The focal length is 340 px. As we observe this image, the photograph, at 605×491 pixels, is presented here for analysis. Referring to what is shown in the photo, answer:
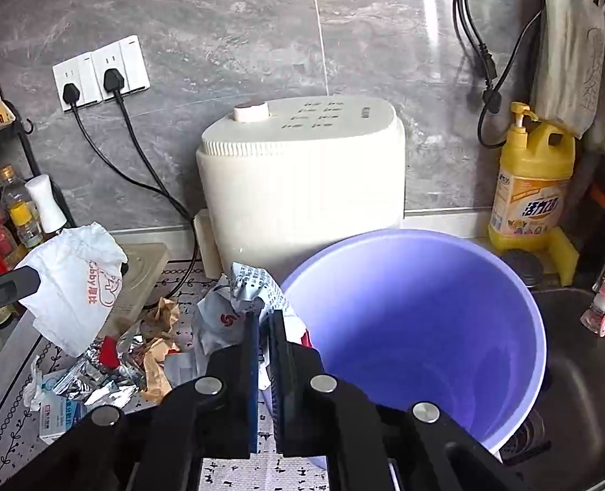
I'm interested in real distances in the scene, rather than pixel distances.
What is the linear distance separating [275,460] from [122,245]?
485 millimetres

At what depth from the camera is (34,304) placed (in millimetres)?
163

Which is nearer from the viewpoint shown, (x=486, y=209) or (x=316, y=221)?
(x=316, y=221)

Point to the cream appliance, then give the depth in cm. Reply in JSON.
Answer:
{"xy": [302, 181], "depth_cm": 26.2}

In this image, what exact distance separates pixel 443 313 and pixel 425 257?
58 millimetres

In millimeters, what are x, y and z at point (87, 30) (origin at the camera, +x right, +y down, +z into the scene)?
(-322, -337, 357)

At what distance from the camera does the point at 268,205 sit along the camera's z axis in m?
0.279

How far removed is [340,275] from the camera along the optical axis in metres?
0.276

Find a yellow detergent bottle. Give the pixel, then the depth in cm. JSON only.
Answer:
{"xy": [531, 186], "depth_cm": 41.8}

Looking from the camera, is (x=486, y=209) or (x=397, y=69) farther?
(x=486, y=209)

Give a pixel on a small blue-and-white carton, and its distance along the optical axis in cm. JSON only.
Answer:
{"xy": [57, 415], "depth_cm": 28.2}

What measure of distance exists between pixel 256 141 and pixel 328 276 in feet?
0.404

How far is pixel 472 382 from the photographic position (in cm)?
26.2

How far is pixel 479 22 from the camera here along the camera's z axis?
35.4 cm

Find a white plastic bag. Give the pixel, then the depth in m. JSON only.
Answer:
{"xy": [75, 285], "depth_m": 0.191}

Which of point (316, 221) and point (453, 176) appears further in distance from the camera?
point (453, 176)

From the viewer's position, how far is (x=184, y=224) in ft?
1.848

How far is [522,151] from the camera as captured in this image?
0.399 meters

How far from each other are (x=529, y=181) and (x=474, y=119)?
12.8 cm

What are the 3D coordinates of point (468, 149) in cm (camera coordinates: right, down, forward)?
(27.1, -15.0, 47.5)

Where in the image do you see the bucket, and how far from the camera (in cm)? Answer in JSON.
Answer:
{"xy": [423, 328], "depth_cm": 30.4}

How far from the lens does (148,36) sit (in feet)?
1.239

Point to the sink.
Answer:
[596, 404]
